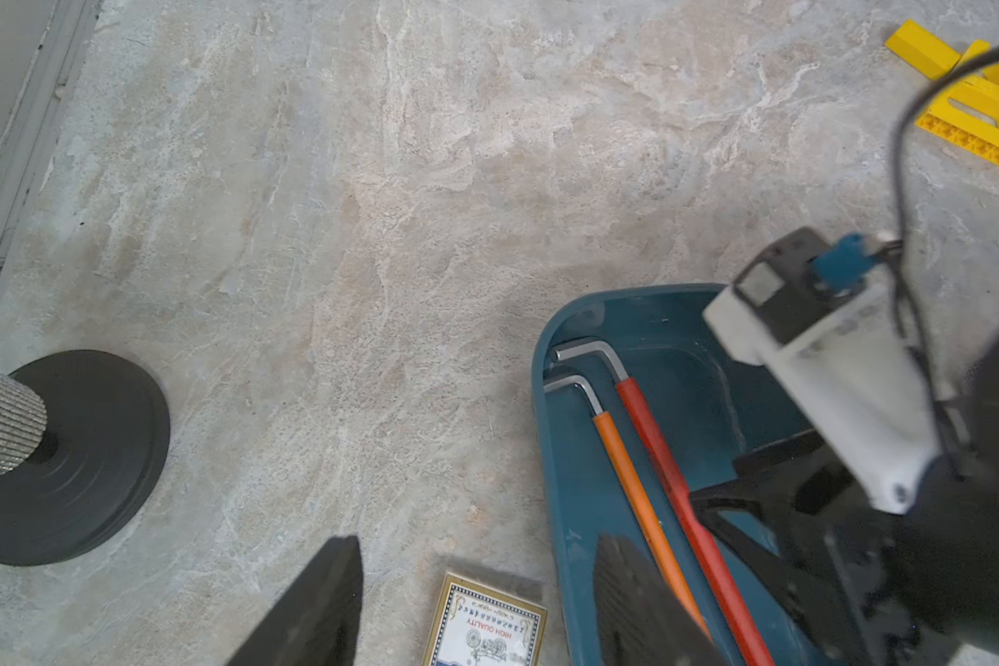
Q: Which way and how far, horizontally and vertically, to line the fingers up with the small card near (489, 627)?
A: Right: 2 mm; down: 182 mm
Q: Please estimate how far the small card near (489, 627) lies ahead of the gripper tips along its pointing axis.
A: 86 mm
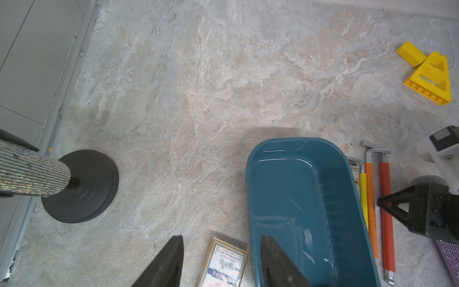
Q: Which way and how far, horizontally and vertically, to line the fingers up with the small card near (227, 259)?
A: Right: 5 mm; down: 158 mm
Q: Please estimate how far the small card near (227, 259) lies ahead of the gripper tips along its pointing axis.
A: 82 mm
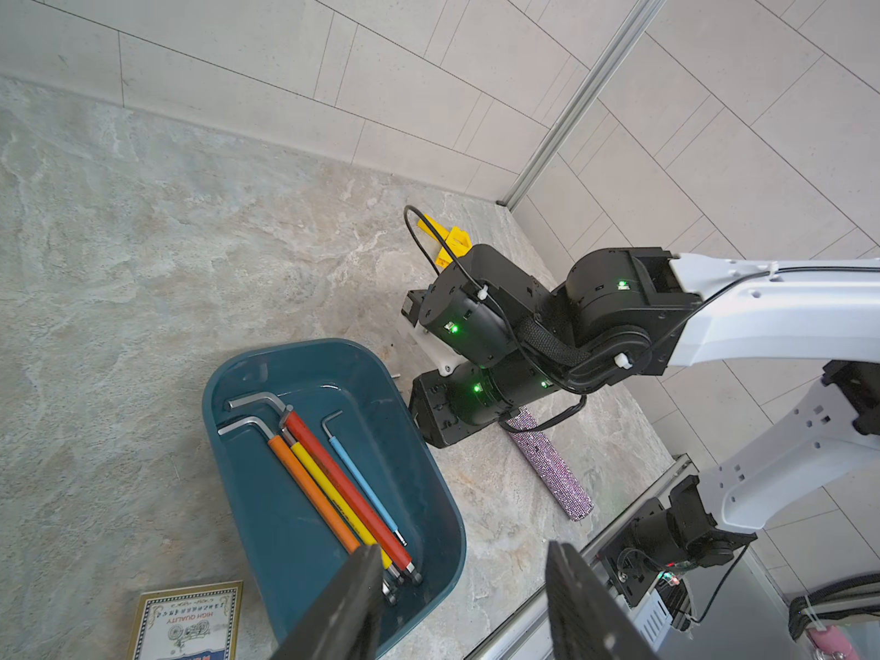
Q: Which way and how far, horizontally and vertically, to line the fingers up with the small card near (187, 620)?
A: Left: 183 mm; down: 169 mm
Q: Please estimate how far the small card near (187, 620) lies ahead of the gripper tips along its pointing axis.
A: 74 mm
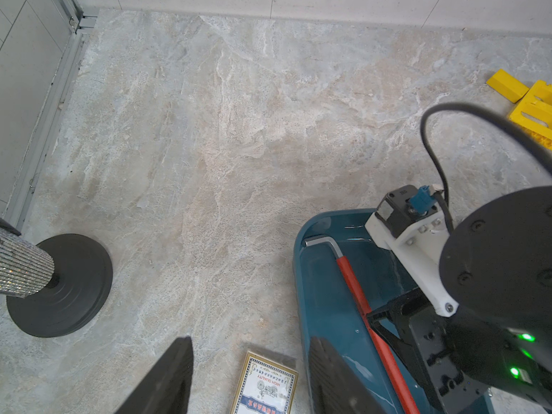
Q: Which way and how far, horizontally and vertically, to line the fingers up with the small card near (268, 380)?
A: Right: 15 mm; down: 177 mm
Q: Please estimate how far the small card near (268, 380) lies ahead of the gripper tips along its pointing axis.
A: 86 mm
